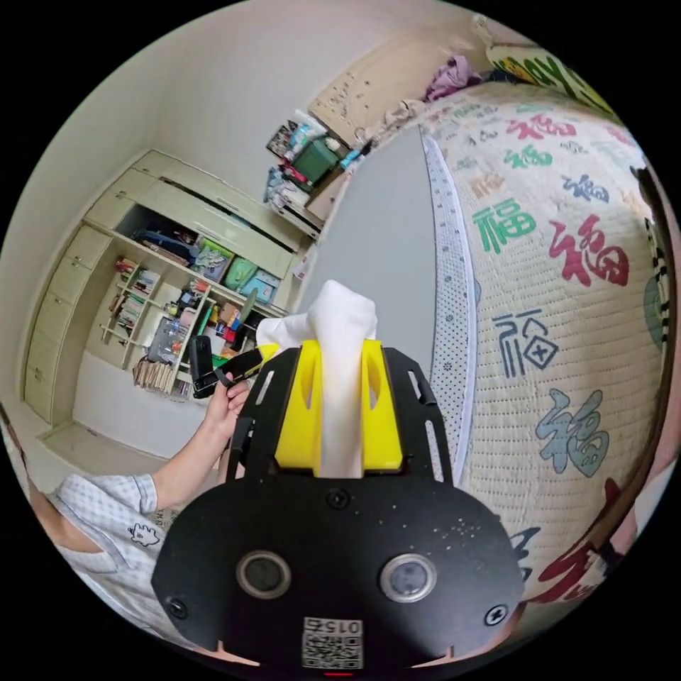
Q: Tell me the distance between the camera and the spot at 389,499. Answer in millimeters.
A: 45 millimetres
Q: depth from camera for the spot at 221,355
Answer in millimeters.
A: 2414 millimetres
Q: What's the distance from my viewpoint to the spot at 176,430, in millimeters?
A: 2055 millimetres
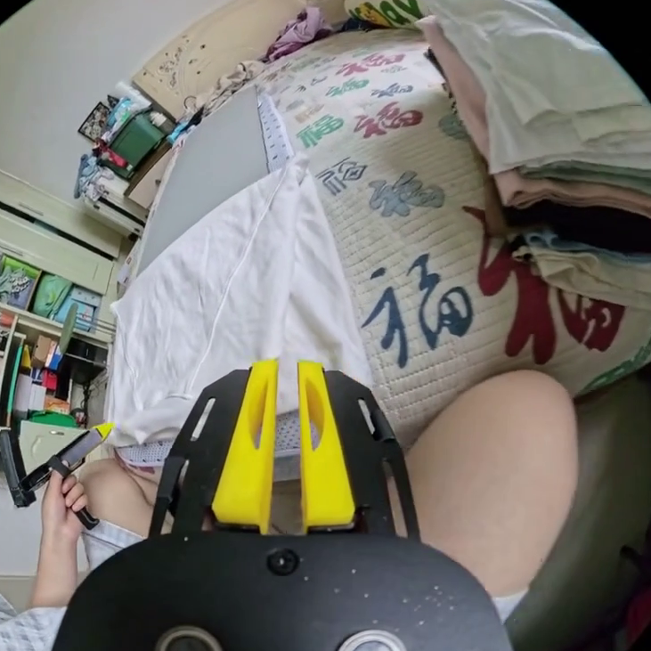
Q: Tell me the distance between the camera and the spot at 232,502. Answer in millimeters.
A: 52 millimetres
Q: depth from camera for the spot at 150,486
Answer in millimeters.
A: 457 millimetres
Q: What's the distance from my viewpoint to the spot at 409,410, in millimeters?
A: 255 millimetres
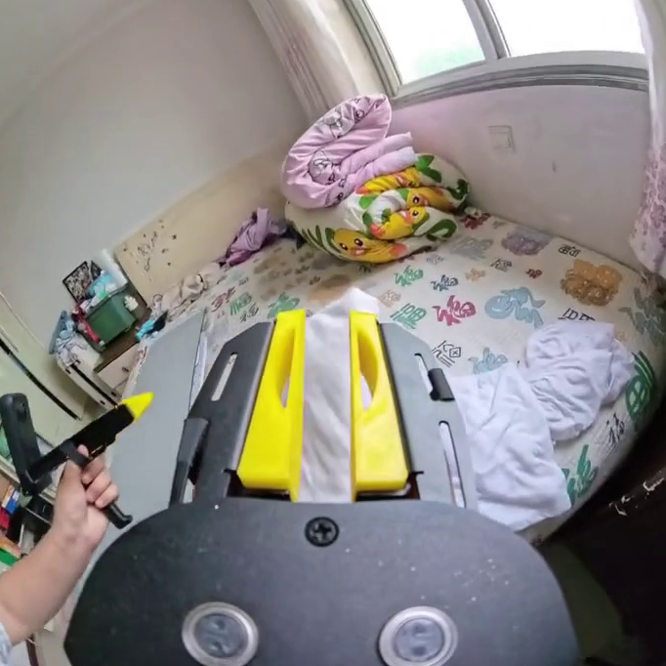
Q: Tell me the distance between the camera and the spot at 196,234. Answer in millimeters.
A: 2286 millimetres
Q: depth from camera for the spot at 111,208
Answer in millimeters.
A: 1984 millimetres
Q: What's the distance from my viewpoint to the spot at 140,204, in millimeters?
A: 2057 millimetres
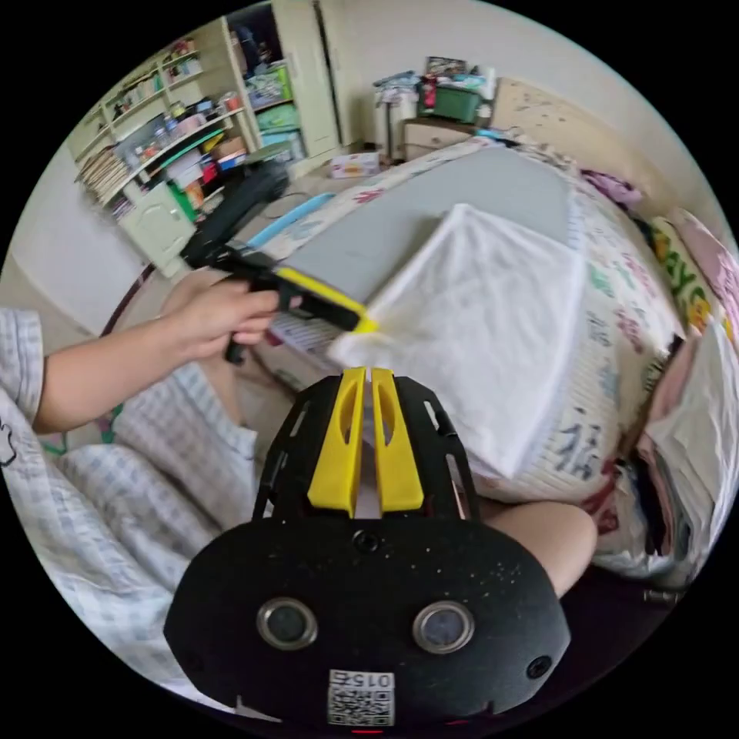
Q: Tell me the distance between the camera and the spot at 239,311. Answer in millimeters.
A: 173 millimetres
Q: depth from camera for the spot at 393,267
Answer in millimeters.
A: 335 millimetres
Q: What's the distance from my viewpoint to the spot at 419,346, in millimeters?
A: 281 millimetres
